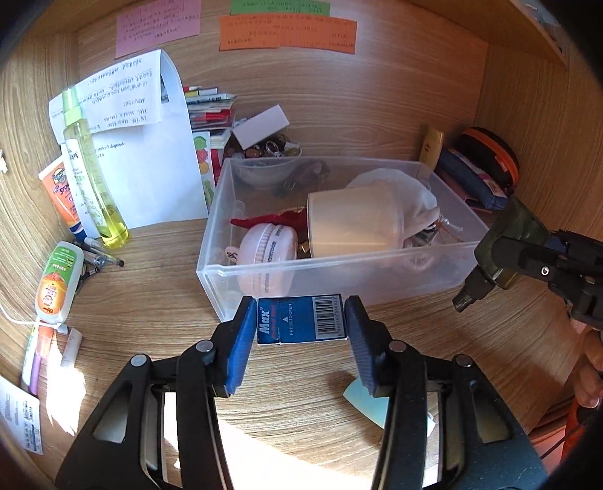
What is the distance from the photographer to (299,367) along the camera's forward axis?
0.16 metres

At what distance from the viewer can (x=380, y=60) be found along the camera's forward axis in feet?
0.92

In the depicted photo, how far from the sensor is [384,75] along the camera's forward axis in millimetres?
302

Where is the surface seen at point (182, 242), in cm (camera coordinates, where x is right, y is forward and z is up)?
(-14.1, 25.0, 0.1)

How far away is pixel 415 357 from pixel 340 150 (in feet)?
1.27

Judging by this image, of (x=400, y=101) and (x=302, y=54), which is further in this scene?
(x=400, y=101)

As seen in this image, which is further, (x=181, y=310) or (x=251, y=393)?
(x=181, y=310)

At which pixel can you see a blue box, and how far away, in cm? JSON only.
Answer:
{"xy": [301, 319], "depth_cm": 11.5}

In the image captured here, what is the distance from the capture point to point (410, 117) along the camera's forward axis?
362 millimetres

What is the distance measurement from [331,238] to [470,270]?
0.16 metres

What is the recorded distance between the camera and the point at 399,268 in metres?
0.16

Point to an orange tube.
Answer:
[62,196]

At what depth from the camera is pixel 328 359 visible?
164mm

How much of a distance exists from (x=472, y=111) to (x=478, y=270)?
0.47 metres

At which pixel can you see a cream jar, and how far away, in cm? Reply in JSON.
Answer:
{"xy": [354, 222], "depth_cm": 15.4}

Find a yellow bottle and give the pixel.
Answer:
(94, 196)

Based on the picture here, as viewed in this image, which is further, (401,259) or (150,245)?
(150,245)

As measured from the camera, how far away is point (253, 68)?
268 mm

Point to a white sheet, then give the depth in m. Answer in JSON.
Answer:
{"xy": [150, 151], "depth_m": 0.206}

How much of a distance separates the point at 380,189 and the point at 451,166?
0.32 metres

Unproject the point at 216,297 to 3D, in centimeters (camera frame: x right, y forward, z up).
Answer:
(-5.8, 14.6, -3.6)

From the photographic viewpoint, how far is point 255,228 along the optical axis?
0.570 feet

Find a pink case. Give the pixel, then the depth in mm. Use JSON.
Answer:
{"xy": [269, 246], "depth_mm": 158}
